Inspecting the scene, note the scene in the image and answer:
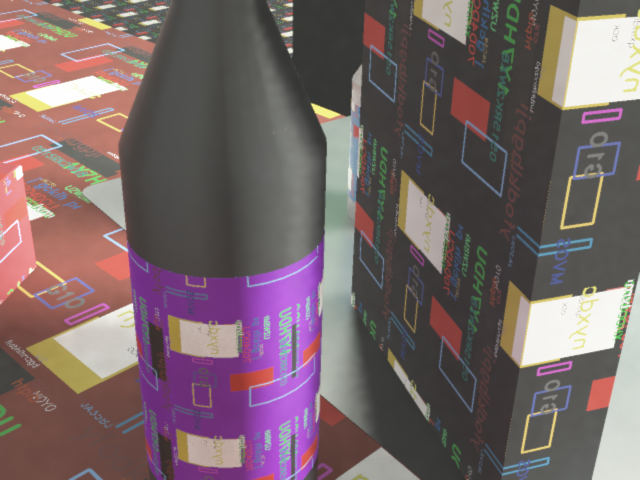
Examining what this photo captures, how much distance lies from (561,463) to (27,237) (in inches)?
14.43

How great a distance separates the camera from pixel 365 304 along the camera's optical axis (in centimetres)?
54.2

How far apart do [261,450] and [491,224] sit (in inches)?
5.23

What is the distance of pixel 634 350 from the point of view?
53.3cm

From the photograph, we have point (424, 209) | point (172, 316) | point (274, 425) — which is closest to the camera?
point (172, 316)

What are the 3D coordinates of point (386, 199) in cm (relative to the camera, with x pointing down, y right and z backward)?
(-2.2, 3.6, -48.5)

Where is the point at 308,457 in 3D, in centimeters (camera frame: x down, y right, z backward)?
(9.2, -0.5, -37.8)

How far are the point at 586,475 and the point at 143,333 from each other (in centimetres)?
21.9

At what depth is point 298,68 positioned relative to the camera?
2424 millimetres

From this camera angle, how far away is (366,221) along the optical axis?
520mm

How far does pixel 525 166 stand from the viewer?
341mm

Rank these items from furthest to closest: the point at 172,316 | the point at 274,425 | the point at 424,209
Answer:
the point at 424,209 > the point at 274,425 > the point at 172,316

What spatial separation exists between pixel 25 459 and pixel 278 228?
0.719ft

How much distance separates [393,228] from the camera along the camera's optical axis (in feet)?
1.578

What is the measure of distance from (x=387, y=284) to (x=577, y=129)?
201 millimetres

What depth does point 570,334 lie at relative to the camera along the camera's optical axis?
36.8cm

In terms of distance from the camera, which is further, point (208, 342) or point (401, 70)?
point (401, 70)

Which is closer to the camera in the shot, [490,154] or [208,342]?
[208,342]

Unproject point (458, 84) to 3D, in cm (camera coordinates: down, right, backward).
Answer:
(-6.7, 6.0, -38.5)

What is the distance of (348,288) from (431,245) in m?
0.157

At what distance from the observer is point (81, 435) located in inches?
18.04

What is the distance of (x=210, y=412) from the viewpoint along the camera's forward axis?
34.0cm
